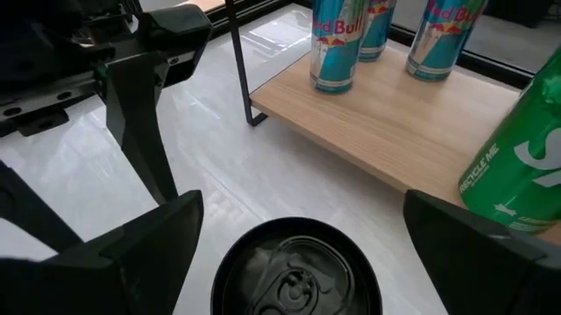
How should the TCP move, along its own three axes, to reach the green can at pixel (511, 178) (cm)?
14.0 centimetres right, then 2.1 centimetres down, then 7.1 centimetres forward
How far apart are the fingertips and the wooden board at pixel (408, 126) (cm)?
~22.6 centimetres
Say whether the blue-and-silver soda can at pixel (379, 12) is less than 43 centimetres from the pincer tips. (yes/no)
Yes
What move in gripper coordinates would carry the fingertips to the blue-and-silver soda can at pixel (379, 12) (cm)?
10.1 centimetres right, then 9.7 centimetres up, then 26.1 centimetres forward
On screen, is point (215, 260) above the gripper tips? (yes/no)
No
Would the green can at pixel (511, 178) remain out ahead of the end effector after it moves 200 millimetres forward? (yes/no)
No
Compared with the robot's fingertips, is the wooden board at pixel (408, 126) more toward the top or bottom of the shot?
Top
